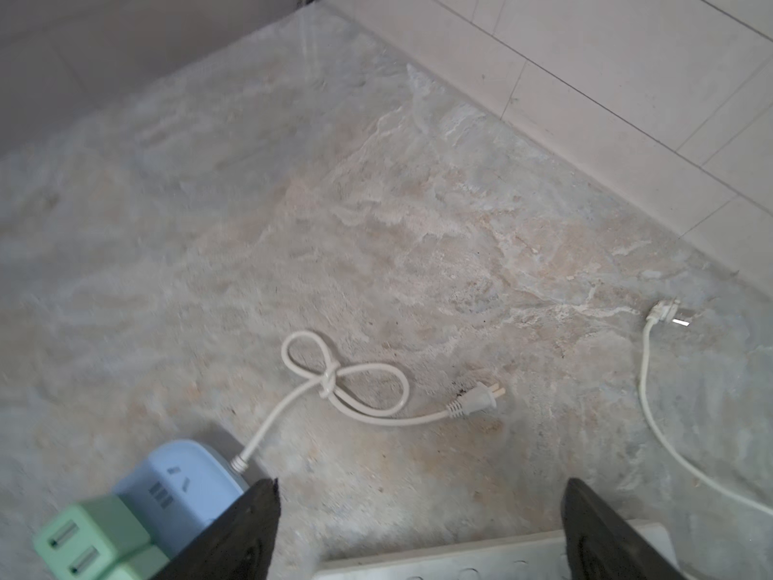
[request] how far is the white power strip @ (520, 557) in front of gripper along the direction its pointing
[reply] 8.7 cm
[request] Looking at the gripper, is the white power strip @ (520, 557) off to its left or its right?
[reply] right
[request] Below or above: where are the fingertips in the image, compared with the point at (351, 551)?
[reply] above
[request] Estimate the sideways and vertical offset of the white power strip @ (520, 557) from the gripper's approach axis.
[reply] 8.3 cm right and 19.2 cm down
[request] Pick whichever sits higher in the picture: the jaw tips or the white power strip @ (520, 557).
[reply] the jaw tips
